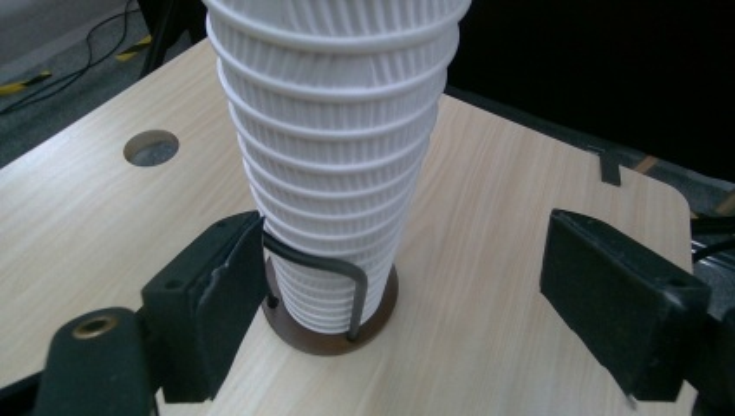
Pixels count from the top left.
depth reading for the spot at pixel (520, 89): 126.9 centimeters.
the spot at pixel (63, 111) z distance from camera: 123.9 centimeters.
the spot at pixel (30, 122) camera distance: 119.4 centimeters.
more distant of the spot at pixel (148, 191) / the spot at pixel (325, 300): The spot at pixel (148, 191).
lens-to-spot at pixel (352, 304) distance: 21.7 centimeters.
